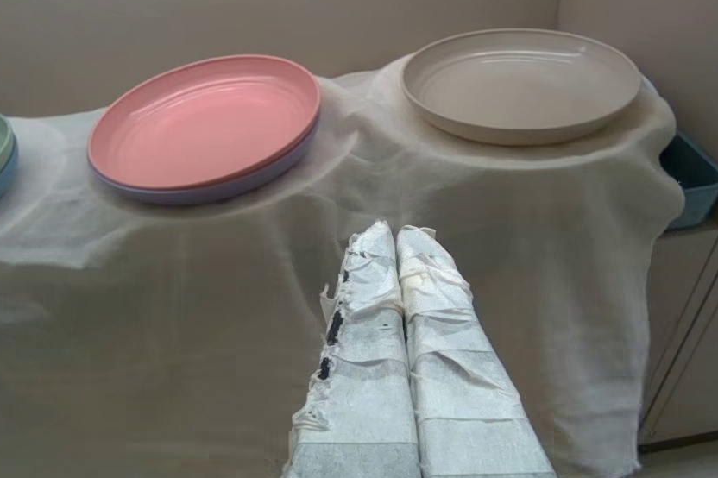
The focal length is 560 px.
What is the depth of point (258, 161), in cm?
41.2
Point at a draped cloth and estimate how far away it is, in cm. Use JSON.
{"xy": [140, 325], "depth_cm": 41.5}
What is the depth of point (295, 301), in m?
0.426
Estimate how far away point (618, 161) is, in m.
0.410
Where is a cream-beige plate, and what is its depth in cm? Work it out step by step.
Position in the image: (519, 84)
Endpoints: (404, 91), (642, 83)
Apparent size = sqrt((642 - 404)^2 + (91 - 83)^2) = 238 px
True size: about 19.8 cm
Depth = focal length * true size / apparent size = 560 * 19.8 / 238 = 46.6 cm
